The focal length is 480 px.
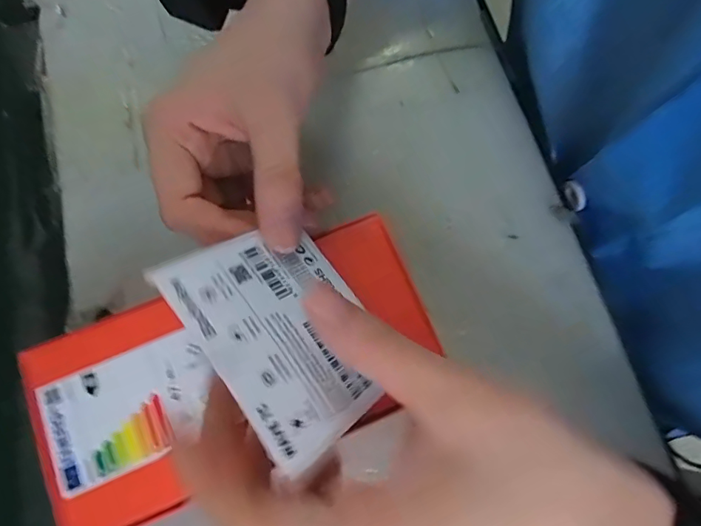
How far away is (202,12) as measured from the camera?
255 millimetres

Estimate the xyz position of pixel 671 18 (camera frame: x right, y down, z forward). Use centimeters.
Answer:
(14.4, -11.0, 21.9)

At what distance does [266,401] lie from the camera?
0.525ft

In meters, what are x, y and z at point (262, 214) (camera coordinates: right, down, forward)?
(-0.036, -0.020, 0.196)

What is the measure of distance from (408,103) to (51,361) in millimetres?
250

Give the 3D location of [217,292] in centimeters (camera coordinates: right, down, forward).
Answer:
(-4.8, 1.1, 17.3)

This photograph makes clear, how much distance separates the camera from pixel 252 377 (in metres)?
0.162

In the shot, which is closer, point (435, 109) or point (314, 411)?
point (314, 411)

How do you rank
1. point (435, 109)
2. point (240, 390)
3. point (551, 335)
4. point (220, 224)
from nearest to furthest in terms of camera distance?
point (240, 390), point (220, 224), point (551, 335), point (435, 109)

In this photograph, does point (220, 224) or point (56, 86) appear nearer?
point (220, 224)

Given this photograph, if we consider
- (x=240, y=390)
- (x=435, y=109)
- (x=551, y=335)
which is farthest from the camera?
(x=435, y=109)

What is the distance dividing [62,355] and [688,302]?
12.31 inches

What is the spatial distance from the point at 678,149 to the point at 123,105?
317 mm

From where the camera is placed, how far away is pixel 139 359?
0.721 ft

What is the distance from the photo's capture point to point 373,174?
30.3 cm

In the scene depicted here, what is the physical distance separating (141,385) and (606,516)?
19.0 centimetres

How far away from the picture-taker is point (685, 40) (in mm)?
204

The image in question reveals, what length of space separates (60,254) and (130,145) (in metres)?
0.081

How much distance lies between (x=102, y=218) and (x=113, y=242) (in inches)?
0.71

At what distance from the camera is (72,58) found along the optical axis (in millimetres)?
328

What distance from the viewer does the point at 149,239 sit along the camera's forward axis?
0.978 feet

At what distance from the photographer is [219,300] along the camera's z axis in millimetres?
171
